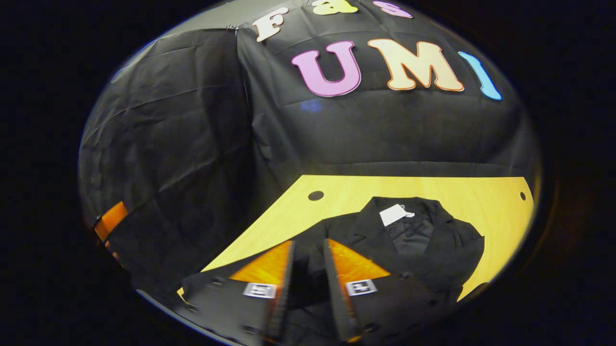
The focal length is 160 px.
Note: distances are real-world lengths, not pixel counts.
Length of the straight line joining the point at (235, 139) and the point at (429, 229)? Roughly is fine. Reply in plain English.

Estimated: 880 millimetres.

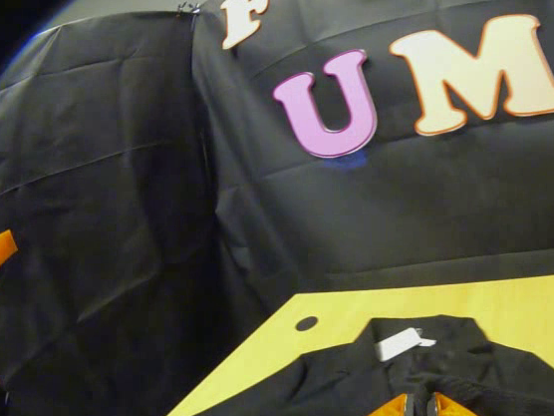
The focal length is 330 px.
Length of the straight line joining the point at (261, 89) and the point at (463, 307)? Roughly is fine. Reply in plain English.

Estimated: 866 millimetres.

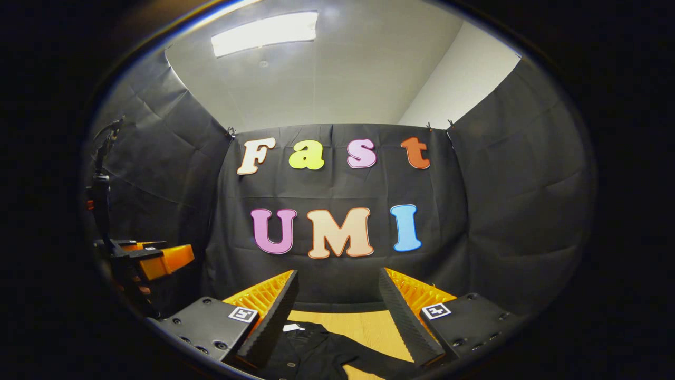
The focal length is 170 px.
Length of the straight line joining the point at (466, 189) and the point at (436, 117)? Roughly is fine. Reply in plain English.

Estimated: 1279 millimetres.

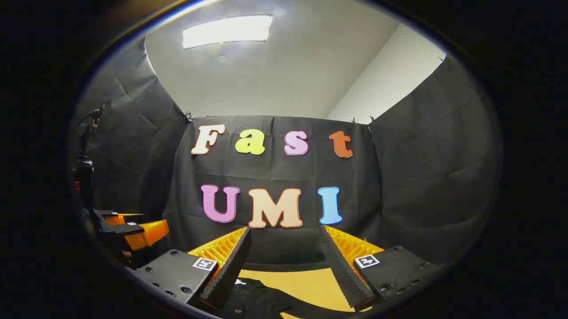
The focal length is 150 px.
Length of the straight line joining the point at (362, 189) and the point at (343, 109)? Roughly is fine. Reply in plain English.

Estimated: 1941 millimetres.

